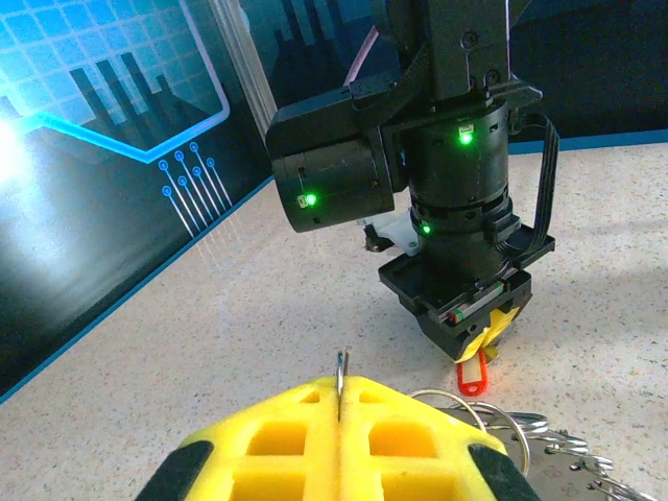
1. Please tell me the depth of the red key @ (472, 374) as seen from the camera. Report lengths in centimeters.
30.8
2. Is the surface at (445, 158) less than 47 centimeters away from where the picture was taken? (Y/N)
Y
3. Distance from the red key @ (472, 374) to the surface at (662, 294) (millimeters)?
167
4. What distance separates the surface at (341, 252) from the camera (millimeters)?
519
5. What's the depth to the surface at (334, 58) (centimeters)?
72.1
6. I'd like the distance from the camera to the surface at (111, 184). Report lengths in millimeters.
605
